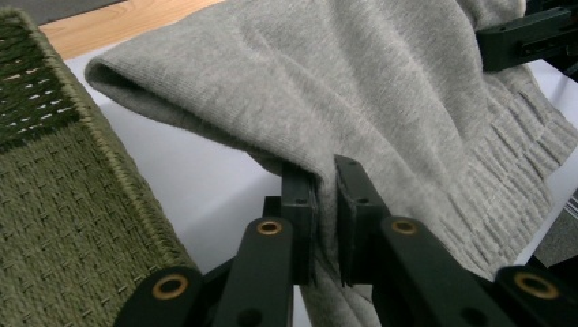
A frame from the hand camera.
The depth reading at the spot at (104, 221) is 25.8 centimeters.
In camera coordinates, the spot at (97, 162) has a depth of 28.1 centimeters.
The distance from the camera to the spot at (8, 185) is 26.0 centimeters.
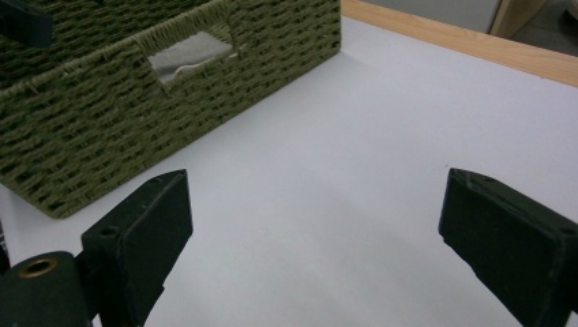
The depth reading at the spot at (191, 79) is 28.2 centimeters.
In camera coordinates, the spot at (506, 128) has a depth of 27.5 centimeters.
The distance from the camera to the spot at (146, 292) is 6.9 centimeters.
